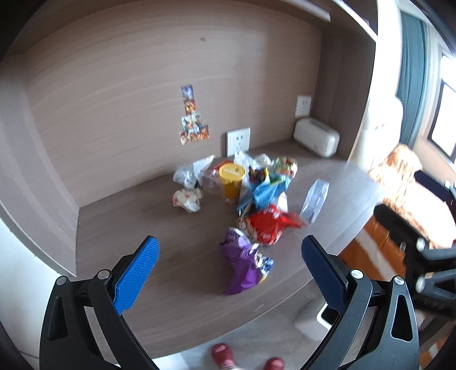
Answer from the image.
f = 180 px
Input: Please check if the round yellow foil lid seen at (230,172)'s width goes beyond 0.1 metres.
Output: Nope
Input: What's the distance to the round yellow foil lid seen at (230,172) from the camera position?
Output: Around 0.367 metres
